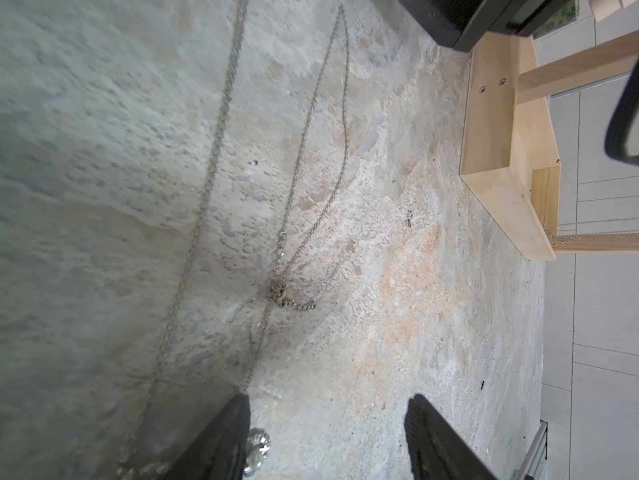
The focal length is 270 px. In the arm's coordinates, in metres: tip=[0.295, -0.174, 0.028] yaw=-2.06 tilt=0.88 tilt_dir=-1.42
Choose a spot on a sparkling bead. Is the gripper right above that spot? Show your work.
Sparkling bead: pixel (255, 455)
Where the gripper would land: (288, 382)
Offset right in the picture ≈ -0.015 m
Offset up in the picture ≈ -0.021 m
Picture right, in the arm's axes = (cos(yaw), sin(yaw)) = (cos(-2.06), sin(-2.06)) = (-0.470, -0.883)
Picture up, in the arm's axes = (-sin(yaw), cos(yaw)) = (0.883, -0.470)
Move = offset right × picture right + offset up × picture up = -0.015 × (-0.470, -0.883) + (-0.021) × (0.883, -0.470) = (-0.011, 0.023) m
Goal = tip + move = (0.295, -0.174) + (-0.011, 0.023) = (0.284, -0.151) m
Distance to move = √((-0.011)² + 0.023²) = 0.025 m
Lined up (within 0.02 m)? 0.025 ≥ 0.02, so no
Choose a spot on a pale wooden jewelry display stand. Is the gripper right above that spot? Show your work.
Pale wooden jewelry display stand: pixel (503, 165)
Where the gripper would land: (288, 382)
Offset right in the picture ≈ 0.188 m
Offset up in the picture ≈ 0.117 m
Picture right, in the arm's axes = (cos(yaw), sin(yaw)) = (cos(-2.06), sin(-2.06)) = (-0.470, -0.883)
Picture up, in the arm's axes = (-sin(yaw), cos(yaw)) = (0.883, -0.470)
Move = offset right × picture right + offset up × picture up = 0.188 × (-0.470, -0.883) + 0.117 × (0.883, -0.470) = (0.015, -0.221) m
Goal = tip + move = (0.295, -0.174) + (0.015, -0.221) = (0.310, -0.395) m
Distance to move = √(0.015² + (-0.221)²) = 0.222 m
Lined up (within 0.02 m)? 0.222 ≥ 0.02, so no
